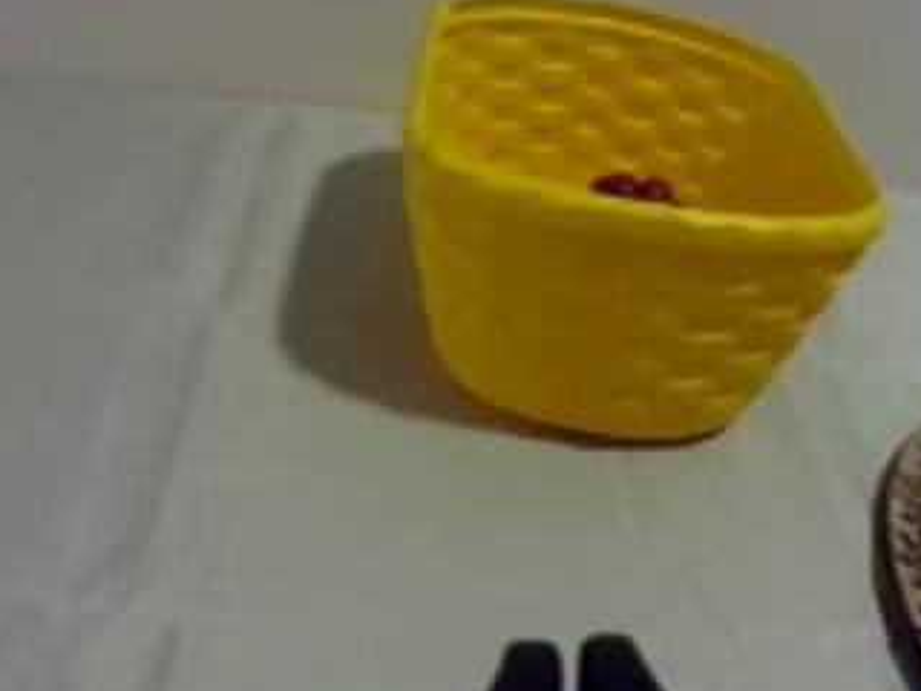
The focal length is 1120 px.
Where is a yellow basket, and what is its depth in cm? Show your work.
Pixel: (625, 309)
Edge pixels: (406, 173), (841, 274)
Span in the image = √((841 - 406)² + (274 - 173)²) = 447 px
Real span ≈ 17.0 cm
Depth = focal length × real span / span in the image = 1120 × 17.0 / 447 = 42.6 cm
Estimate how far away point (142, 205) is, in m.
0.538
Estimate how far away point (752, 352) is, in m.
0.440
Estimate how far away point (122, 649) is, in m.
0.334
